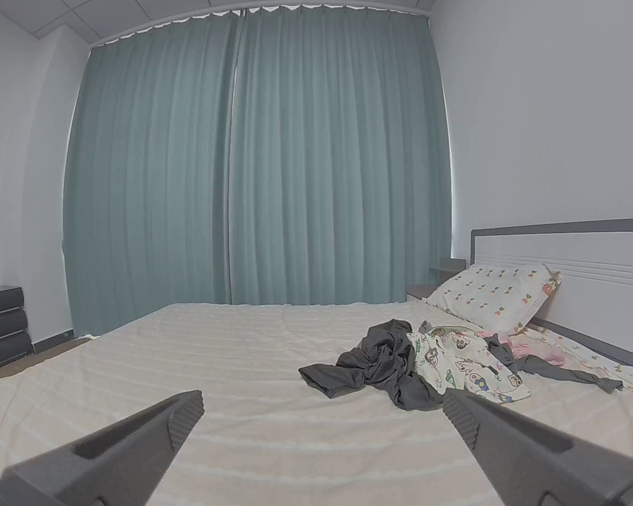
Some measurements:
The camera is separated from point [329, 278] by 1.81 meters.
The distance from the camera to point [160, 263] is 1.80 meters.
Measured from the camera, point [407, 216] is 1.86 meters away.
The range from the camera to point [181, 216] is 1.78 meters.
In this image, the depth of point [145, 111] is roughly 1.75 meters.
